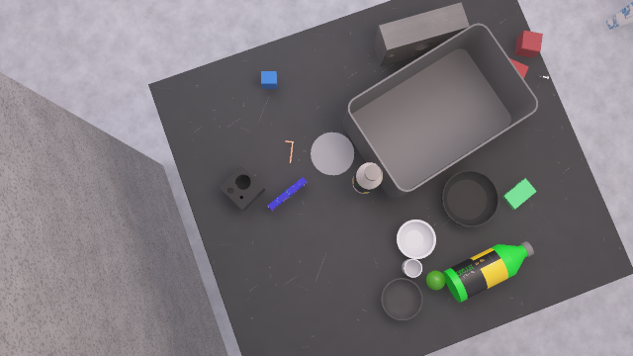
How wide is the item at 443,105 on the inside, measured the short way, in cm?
20.4
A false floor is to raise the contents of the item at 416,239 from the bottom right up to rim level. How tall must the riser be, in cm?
2.2
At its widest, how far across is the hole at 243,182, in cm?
3.2
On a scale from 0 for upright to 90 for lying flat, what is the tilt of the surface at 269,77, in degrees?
89
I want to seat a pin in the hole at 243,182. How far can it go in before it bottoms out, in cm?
3.4
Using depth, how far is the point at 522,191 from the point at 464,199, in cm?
12.5
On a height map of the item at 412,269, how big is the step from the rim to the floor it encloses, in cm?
2.8
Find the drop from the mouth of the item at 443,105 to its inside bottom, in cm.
13.2
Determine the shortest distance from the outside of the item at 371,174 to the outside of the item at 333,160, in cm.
1.8
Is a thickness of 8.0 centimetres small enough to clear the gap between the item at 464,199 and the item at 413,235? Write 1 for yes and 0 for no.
0
